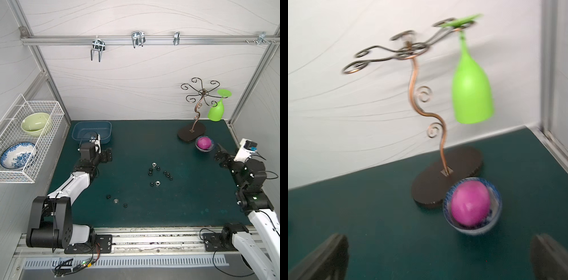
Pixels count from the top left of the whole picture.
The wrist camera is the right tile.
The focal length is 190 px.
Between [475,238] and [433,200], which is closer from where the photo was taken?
[475,238]

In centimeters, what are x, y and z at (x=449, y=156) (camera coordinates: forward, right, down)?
(58.0, 6.6, 4.6)

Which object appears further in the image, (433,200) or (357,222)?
(357,222)

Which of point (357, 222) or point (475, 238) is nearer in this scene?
point (475, 238)

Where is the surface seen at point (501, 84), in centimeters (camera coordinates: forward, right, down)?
(54.7, 21.6, -15.0)

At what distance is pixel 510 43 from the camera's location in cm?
49.3

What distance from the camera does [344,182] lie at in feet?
2.14

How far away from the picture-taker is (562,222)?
1.172 ft

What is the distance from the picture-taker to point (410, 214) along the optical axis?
1.552 ft

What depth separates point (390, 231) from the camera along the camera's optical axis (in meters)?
0.45

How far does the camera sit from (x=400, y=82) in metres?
0.55

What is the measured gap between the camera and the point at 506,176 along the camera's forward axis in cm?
48.2

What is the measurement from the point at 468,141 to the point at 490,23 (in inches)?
12.84

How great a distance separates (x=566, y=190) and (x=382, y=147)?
1.722 ft

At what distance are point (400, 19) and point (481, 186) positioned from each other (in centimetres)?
41.0

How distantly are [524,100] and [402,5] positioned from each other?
42.0 centimetres

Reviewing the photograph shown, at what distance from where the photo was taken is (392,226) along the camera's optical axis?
0.46 metres
